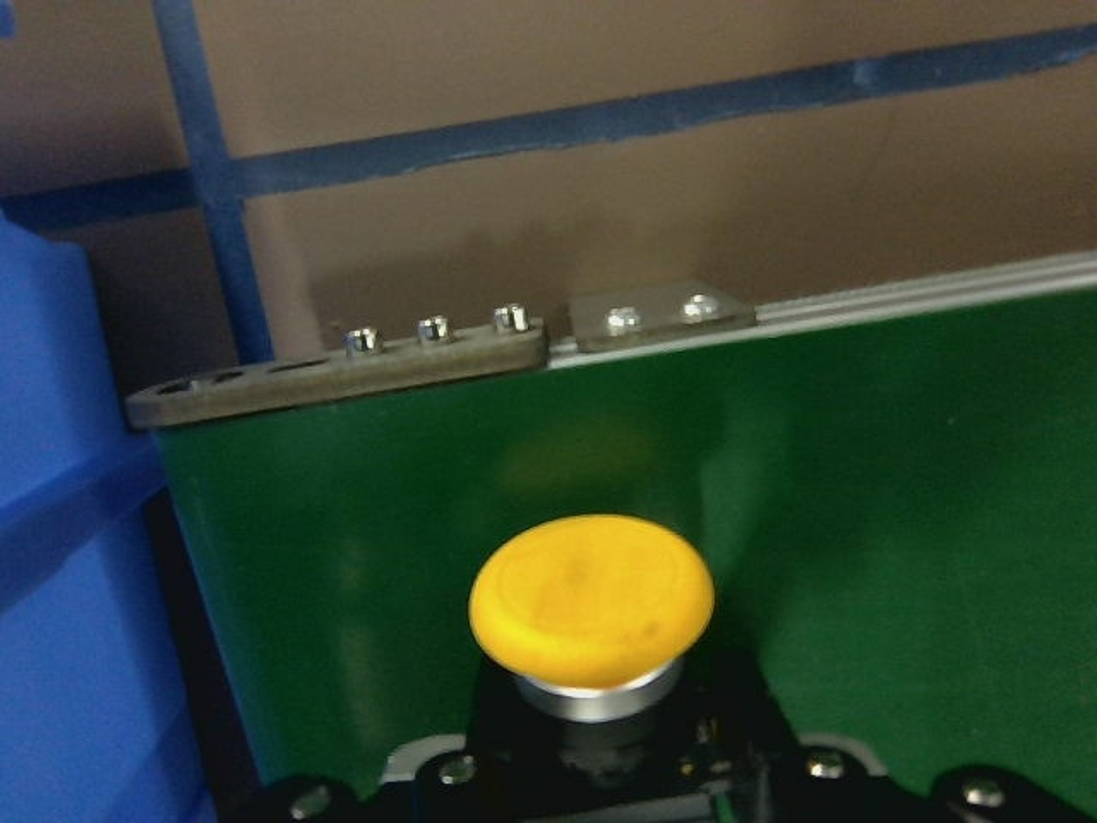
To fit around the yellow cap, the fingers should spread 4.3 centimeters.
The range from the camera to the yellow cap is 13.8 centimeters.
